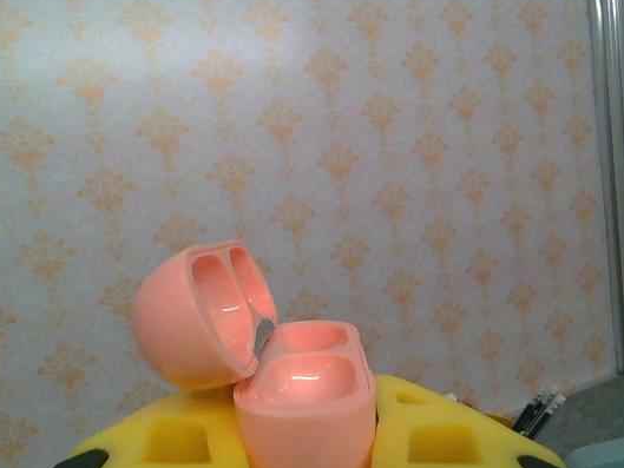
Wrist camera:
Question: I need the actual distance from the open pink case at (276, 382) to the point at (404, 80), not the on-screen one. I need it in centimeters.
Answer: I get 62.9 centimeters.

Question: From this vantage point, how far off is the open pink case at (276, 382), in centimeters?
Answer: Somewhere near 7.3 centimeters.

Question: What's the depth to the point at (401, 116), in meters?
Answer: 0.642 meters or so.

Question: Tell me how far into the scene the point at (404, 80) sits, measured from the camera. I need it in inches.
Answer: Roughly 25.2 inches from the viewpoint.

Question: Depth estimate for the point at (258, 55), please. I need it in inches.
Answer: Roughly 22.4 inches.

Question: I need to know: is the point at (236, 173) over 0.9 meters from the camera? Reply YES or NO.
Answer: NO.

